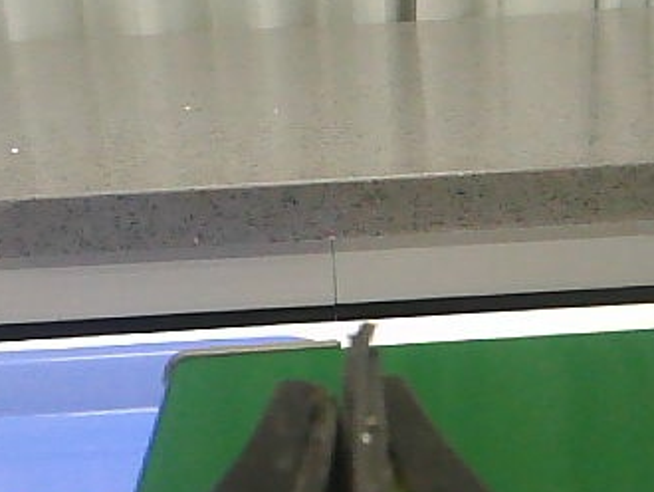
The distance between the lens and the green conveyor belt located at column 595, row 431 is 37.2 cm.
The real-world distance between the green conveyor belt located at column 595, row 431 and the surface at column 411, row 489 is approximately 30.6 cm.
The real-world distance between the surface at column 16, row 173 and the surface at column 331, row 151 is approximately 20.9 cm.
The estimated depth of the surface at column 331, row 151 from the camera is 65.8 cm.
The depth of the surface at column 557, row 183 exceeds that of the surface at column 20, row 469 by 11.4 cm.
